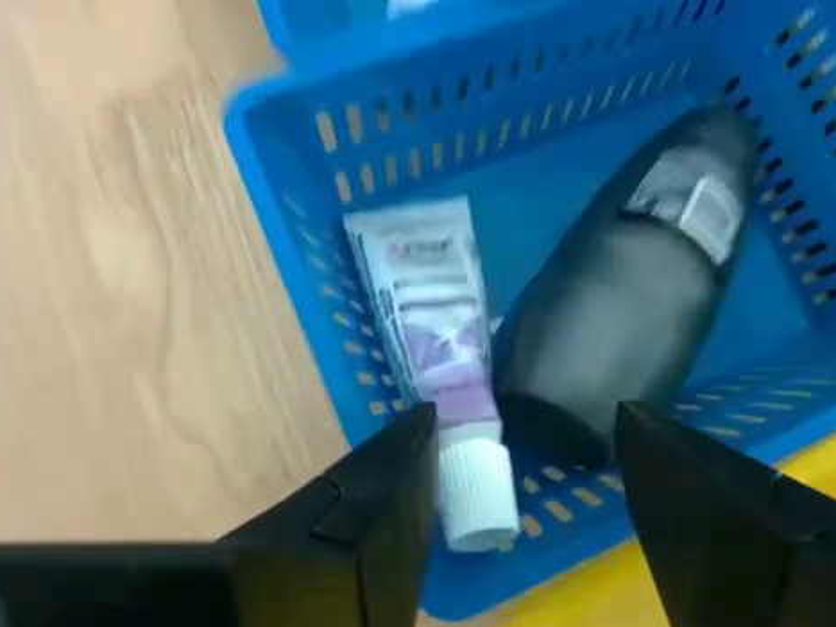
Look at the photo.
Operator: Suppose the white tube gets towed away from the dark grey bottle seen at (607, 325). Which side of the white tube is at the back, left or right?
Robot: right
Operator: Suppose the image were accidentally flipped left-to-right. On which side of centre would the dark grey bottle seen at (607, 325) then be, left or right?
Robot: left
